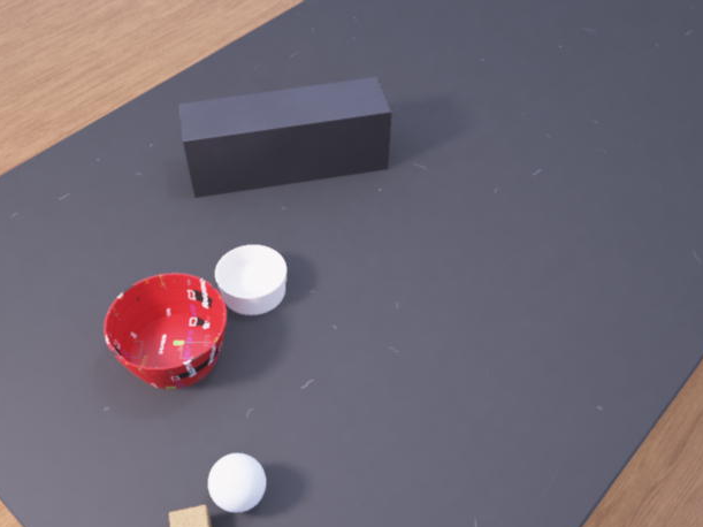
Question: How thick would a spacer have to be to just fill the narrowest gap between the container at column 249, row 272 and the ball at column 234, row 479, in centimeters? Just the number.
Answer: 15.4

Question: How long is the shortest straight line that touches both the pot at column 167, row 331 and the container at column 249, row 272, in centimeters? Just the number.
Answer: 1.8

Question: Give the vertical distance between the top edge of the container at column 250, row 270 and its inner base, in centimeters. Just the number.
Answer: 2.3

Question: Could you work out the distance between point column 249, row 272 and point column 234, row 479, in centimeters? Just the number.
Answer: 23.7

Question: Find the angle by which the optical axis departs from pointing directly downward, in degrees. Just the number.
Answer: 43

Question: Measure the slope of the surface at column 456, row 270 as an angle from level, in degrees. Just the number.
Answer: 0

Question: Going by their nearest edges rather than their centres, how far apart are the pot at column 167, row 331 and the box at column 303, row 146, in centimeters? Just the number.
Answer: 15.4

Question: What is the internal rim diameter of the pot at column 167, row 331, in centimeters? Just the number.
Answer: 10.0

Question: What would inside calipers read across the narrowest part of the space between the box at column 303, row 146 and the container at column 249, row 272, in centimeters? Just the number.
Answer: 11.0

